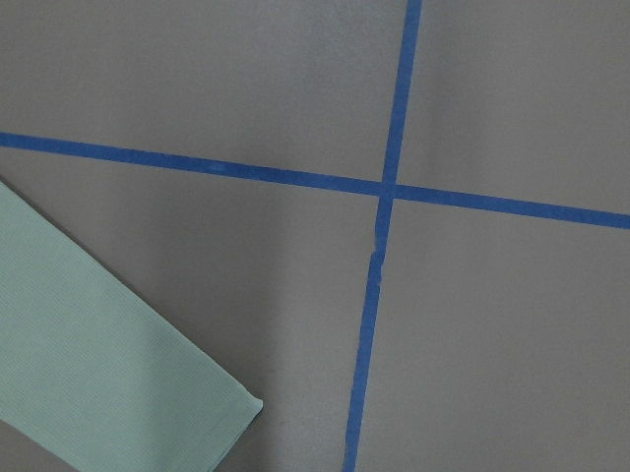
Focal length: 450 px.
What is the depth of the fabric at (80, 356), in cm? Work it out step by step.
Actual size ≈ 13.0 cm
Opposite edges: (19, 429), (133, 295)
Size in the image = √((133 - 19)² + (429 - 295)²) = 176 px
Depth = focal length · actual size / size in the image = 450 · 13.0 / 176 = 33.2 cm
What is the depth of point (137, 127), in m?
0.32
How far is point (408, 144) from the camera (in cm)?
31.9
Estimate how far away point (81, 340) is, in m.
0.33
